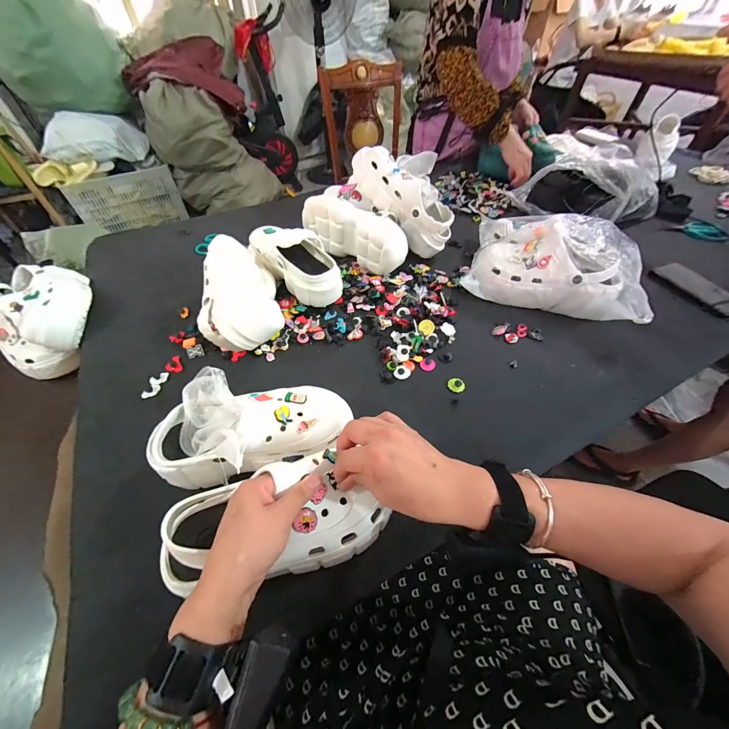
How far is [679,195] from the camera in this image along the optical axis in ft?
2.744

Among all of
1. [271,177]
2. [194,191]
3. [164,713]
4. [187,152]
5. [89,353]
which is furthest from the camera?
[271,177]

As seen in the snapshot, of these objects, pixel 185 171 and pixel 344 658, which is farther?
pixel 185 171

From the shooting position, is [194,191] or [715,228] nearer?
[715,228]

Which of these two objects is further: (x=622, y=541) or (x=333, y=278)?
(x=333, y=278)

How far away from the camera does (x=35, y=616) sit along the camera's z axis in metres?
0.418

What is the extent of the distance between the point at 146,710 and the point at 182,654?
0.031 m

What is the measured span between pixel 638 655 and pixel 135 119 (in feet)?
10.708

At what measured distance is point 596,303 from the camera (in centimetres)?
56.4

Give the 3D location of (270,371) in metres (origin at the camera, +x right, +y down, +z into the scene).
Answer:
(-0.165, 0.012, 0.534)

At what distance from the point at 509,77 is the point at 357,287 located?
88.2 cm

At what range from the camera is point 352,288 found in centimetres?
65.3

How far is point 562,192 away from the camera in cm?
77.3

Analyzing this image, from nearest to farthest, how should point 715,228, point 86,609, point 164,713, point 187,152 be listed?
point 164,713
point 86,609
point 715,228
point 187,152

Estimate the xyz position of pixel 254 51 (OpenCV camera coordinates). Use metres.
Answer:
(-0.709, -2.025, 1.981)

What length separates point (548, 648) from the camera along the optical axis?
0.407 m

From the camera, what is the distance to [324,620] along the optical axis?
18.34 inches

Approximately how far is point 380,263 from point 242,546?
550mm

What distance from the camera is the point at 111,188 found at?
1908 millimetres

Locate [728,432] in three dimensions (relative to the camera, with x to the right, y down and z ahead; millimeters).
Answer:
(1028, 193, 865)

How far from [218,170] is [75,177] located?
31.02 inches

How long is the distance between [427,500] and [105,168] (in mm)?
2641

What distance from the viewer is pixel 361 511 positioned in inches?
12.93
